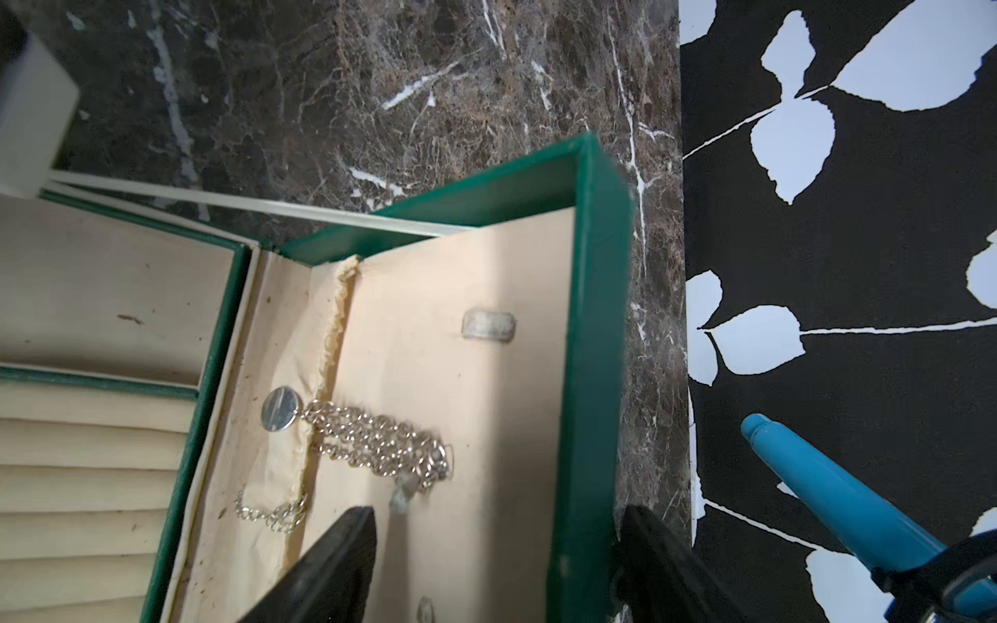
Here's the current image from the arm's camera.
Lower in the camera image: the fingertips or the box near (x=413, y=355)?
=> the fingertips
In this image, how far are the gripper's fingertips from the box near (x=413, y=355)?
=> 5.4 cm
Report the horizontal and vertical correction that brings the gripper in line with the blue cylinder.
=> 19.5 cm right, 8.1 cm down
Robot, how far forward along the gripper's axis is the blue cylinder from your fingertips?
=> 5.1 cm
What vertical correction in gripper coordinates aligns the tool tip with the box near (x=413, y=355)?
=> 2.4 cm up
